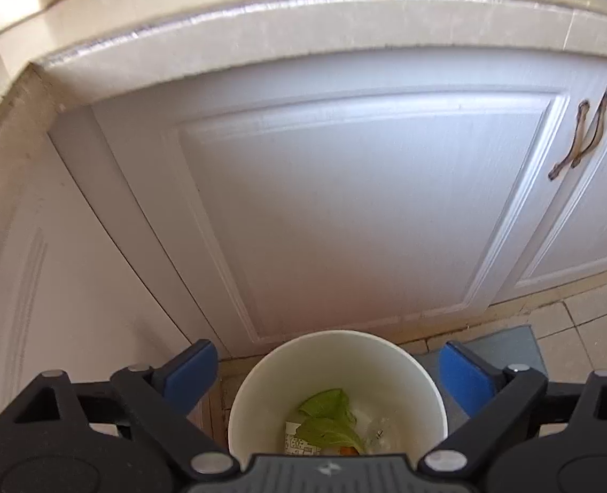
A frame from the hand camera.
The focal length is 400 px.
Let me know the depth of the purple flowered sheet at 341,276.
There isn't a purple flowered sheet in this view.
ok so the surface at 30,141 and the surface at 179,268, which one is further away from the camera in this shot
The surface at 179,268
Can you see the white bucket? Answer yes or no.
Yes
